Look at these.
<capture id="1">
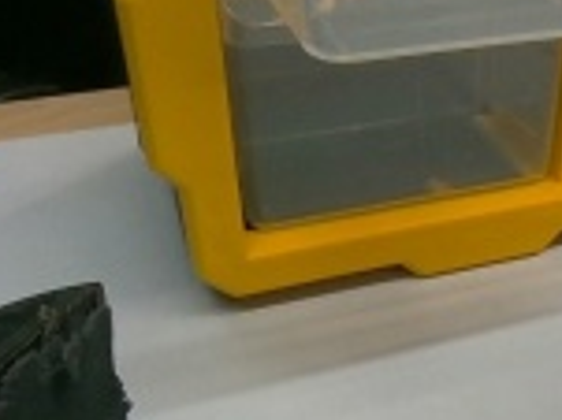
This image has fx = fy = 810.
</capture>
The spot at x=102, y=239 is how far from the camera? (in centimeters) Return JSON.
{"answer_cm": 33.0}

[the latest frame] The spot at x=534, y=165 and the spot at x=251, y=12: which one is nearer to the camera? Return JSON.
{"answer": "spot at x=251, y=12"}

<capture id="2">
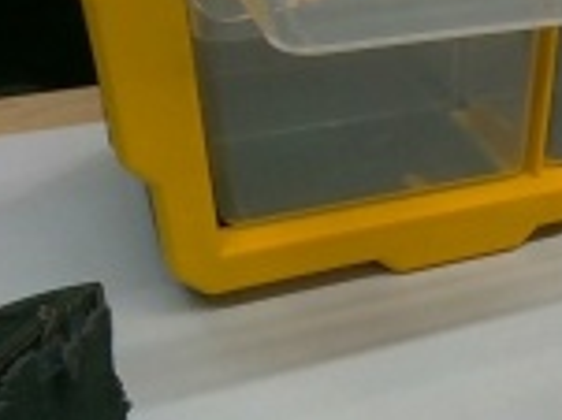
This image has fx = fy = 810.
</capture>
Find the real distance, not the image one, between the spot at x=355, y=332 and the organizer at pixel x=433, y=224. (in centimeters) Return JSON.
{"answer_cm": 4.9}

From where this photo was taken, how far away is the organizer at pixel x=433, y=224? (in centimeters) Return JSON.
{"answer_cm": 28.2}

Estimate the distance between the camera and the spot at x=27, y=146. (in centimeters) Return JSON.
{"answer_cm": 39.8}

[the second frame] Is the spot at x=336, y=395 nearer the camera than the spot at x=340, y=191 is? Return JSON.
{"answer": true}

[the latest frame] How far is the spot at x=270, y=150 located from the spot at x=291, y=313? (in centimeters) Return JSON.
{"answer_cm": 5.5}

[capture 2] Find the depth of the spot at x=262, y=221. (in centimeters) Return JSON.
{"answer_cm": 27.5}

